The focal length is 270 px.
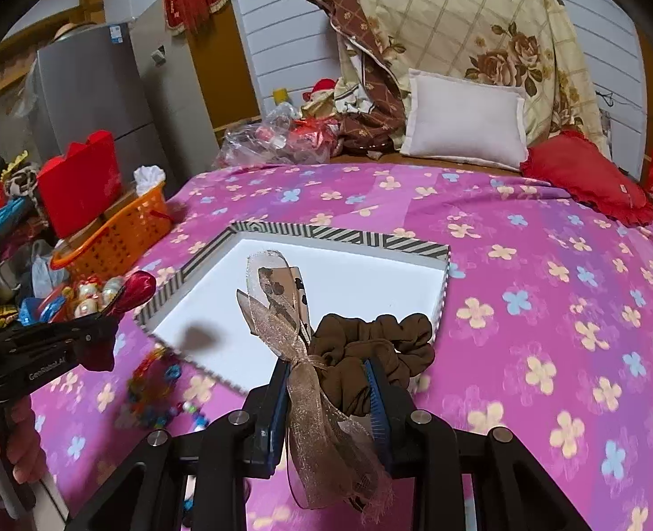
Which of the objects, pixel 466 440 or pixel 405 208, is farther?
pixel 405 208

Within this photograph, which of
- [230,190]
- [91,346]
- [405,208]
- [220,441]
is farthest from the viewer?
[230,190]

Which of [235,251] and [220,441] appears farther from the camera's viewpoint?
[235,251]

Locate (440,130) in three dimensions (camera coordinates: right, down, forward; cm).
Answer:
(34.8, -42.6, 72.6)

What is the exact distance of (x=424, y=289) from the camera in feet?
0.947

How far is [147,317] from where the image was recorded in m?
0.302

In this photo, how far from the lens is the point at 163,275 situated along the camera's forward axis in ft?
1.333

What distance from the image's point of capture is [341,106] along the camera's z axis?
852 millimetres

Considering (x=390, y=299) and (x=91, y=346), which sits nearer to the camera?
(x=91, y=346)

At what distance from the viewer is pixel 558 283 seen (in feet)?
0.841

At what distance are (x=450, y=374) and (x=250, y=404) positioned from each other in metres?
0.192

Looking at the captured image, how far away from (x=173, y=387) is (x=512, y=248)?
0.463 m

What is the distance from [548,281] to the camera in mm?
263

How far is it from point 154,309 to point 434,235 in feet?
1.318

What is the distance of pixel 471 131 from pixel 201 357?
873 millimetres

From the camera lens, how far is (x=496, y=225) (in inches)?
14.62

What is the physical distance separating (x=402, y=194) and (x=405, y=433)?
471 mm

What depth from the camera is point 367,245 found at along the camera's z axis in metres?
0.341

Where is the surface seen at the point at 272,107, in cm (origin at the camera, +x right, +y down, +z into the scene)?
(-25.0, -75.6, 112.7)

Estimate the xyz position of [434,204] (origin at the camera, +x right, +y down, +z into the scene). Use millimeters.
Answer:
(173, -101, 414)

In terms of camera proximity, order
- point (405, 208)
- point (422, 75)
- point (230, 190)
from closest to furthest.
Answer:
point (405, 208)
point (230, 190)
point (422, 75)

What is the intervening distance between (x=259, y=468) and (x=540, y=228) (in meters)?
0.489

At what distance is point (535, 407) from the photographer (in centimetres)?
15.9
